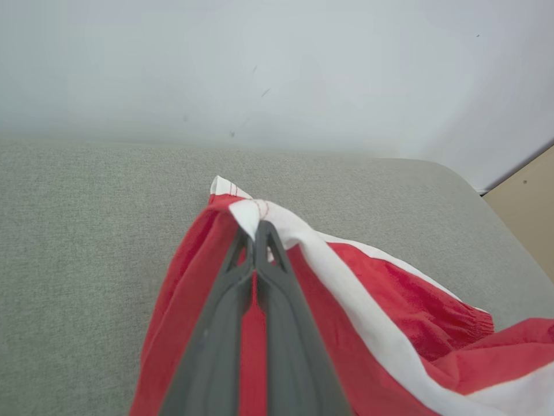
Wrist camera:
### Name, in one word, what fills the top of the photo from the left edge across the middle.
Wall

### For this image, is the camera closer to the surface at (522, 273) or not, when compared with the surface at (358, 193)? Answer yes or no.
No.

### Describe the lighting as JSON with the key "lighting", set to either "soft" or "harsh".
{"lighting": "soft"}

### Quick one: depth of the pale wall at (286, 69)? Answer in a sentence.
The z-distance from the camera to the pale wall at (286, 69) is 0.426 m.

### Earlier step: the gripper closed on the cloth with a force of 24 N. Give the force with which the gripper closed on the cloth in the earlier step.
24 N

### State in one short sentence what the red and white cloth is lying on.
The red and white cloth is on a grey fabric-covered surface.

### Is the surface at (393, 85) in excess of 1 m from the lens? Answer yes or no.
No.

